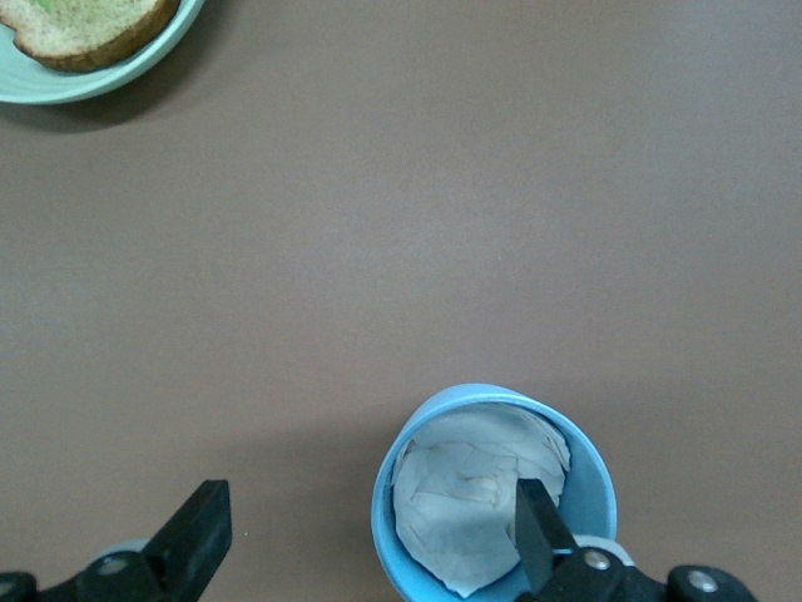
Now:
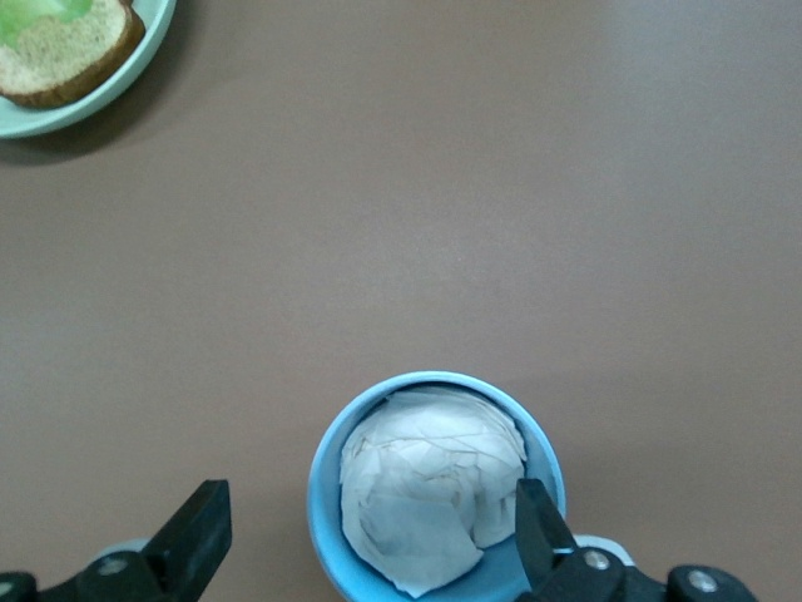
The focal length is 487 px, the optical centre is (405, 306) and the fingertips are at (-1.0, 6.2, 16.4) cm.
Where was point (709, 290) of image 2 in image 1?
[739, 297]
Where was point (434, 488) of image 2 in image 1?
[474, 488]
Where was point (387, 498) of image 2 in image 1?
[431, 497]
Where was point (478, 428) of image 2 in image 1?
[521, 435]
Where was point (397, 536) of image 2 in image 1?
[442, 535]
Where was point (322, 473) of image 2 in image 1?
[381, 474]
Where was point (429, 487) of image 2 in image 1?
[469, 487]
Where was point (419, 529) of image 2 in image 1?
[461, 529]
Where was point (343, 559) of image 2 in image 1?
[399, 559]
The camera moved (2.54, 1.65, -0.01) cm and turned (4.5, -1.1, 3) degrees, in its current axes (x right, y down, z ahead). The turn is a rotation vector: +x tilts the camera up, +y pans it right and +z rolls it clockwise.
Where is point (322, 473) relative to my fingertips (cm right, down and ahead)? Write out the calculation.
Same point in image 1: (381, 474)
Lens distortion: small
Corrected for the turn = (381, 474) rotated by (-4.5, 1.1, -3) degrees = (400, 519)
Disparity in x = 400 − 322 = 78 px
Pixels from centre = 400 − 405 = -5 px
Depth = (focal length × move right − pixels from centre × move ahead) / disparity = (487 × 2.54 − (-5) × (-0.01)) / 78 = (1236.98 − 0.05) / 78 = 1236.93 / 78 = 15.9 cm
Right of the camera = (x − centre x) × depth / focal length = (322 − 405) × 15.9 / 487 = -2.7 cm
Down from the camera = (y − centre y) × depth / focal length = (473 − 306) × 15.9 / 487 = 5.5 cm
From the fingertips = (right, down, depth) − fingertips = (-2.7, 5.5, 15.9) − (-1.0, 6.2, 16.4) = (-1.7, -0.7, -0.5) cm
Would the fingertips close on that exact spot? yes
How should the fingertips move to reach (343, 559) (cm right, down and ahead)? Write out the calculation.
Same point in image 1: (399, 559)
Lens distortion: small
Corrected for the turn = (399, 559) rotated by (-4.5, 1.1, -3) degrees = (423, 610)
Disparity in x = 423 − 343 = 80 px
Pixels from centre = 423 − 405 = 18 px
Depth = (focal length × move right − pixels from centre × move ahead) / disparity = (487 × 2.54 − 18 × (-0.01)) / 80 = (1236.98 − (-0.18)) / 80 = 1237.16 / 80 = 15.5 cm
Right of the camera = (x − centre x) × depth / focal length = (343 − 405) × 15.5 / 487 = -2.0 cm
Down from the camera = (y − centre y) × depth / focal length = (559 − 306) × 15.5 / 487 = 8.1 cm
From the fingertips = (right, down, depth) − fingertips = (-2.0, 8.1, 15.5) − (-1.0, 6.2, 16.4) = (-1.0, 1.9, -0.9) cm
Would the fingertips close on that exact spot? no
